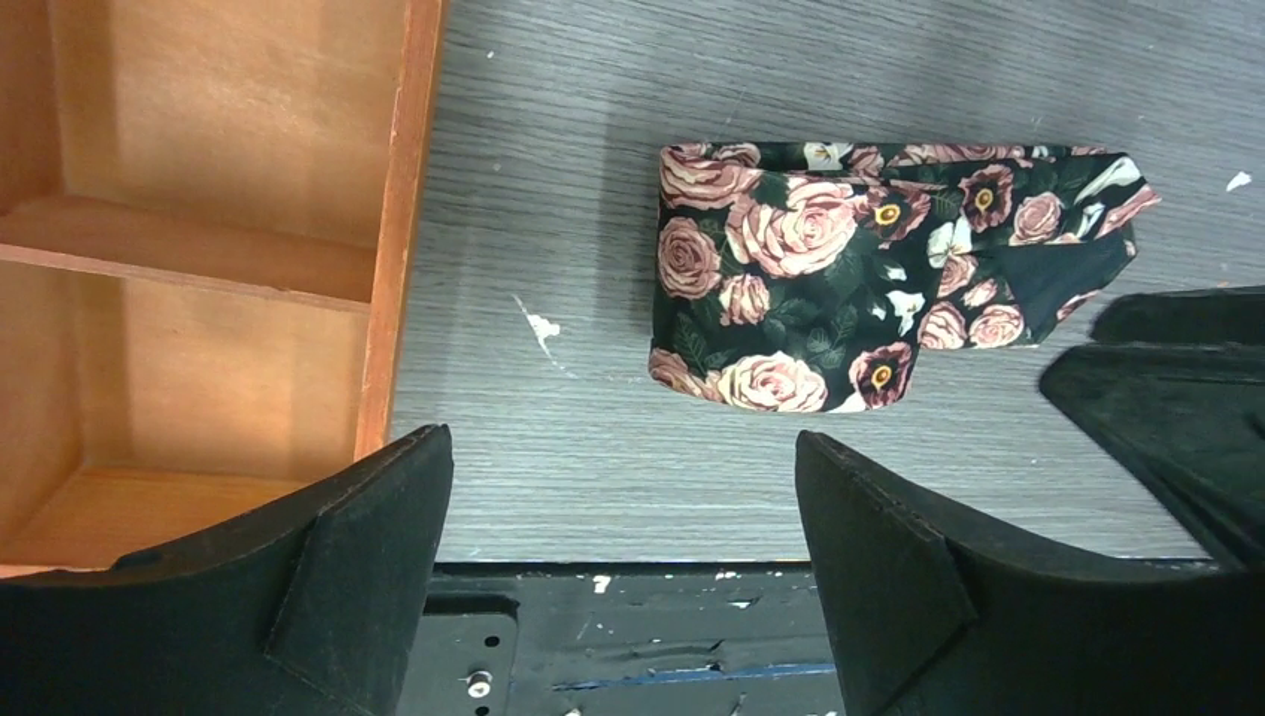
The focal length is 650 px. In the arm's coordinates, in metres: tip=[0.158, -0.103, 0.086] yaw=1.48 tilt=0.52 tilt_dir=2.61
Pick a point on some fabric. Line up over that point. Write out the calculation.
Fabric: at (854, 254)
Going straight down, the gripper lands at: (571, 330)
Error right in the image ~ 0.066 m
Error up in the image ~ 0.035 m
Image right, in the arm's axes = (cos(yaw), sin(yaw)) = (cos(1.48), sin(1.48)) = (0.091, 0.996)
Image up, in the arm's axes = (-sin(yaw), cos(yaw)) = (-0.996, 0.091)
Move = error right * image right + error up * image up = 0.066 * (0.091, 0.996) + 0.035 * (-0.996, 0.091) = (-0.029, 0.069) m
New position = tip + move = (0.158, -0.103) + (-0.029, 0.069) = (0.129, -0.034) m
Length of the move = sqrt((-0.029)**2 + 0.069**2) = 0.075 m
Lined up already (within 0.02 m)? 0.075 >= 0.02, so no
